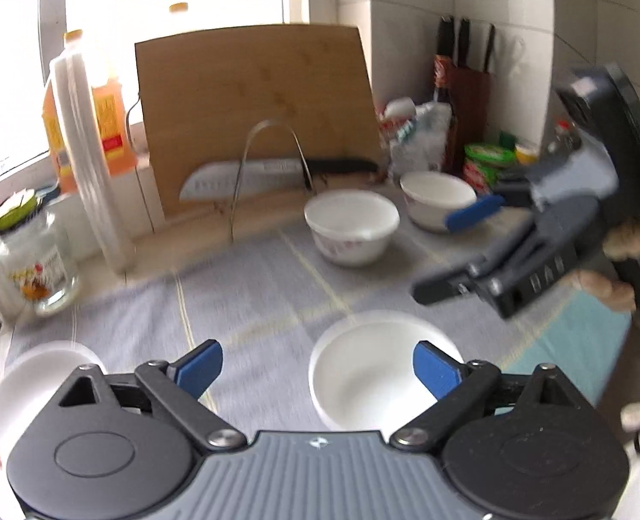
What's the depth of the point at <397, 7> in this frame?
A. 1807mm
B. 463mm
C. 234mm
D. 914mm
B
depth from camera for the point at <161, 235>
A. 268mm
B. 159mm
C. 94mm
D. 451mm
D
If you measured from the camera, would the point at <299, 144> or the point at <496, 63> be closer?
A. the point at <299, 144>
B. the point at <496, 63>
A
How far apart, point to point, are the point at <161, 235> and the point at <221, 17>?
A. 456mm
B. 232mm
A
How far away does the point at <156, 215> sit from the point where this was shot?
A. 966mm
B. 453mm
B
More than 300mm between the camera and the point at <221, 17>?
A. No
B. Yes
B
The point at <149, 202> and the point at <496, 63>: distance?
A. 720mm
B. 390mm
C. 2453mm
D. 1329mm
A
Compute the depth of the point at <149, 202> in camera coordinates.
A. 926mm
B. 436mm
B
